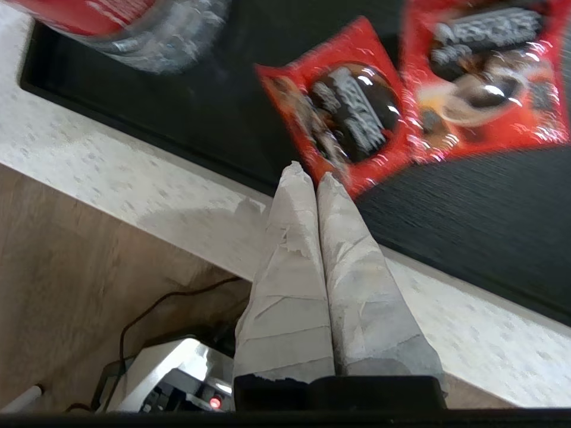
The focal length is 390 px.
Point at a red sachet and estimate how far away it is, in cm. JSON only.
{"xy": [485, 100], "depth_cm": 14.9}
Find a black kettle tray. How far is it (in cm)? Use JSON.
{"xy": [532, 222], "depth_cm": 15.5}
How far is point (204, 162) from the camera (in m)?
0.17
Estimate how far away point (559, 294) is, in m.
0.16
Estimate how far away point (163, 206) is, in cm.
18.3
